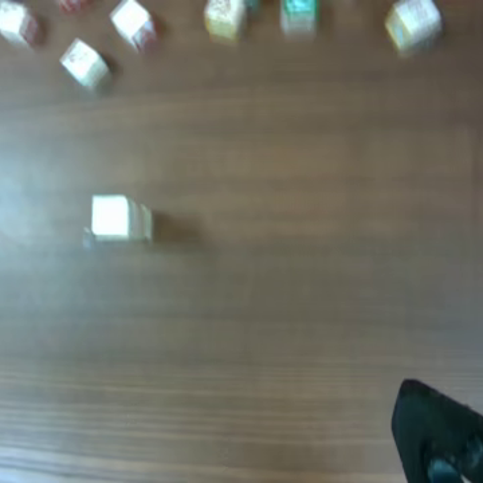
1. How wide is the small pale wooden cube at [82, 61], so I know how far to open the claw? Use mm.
approx. 33 mm
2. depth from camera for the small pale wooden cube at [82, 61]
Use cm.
approx. 44.3 cm
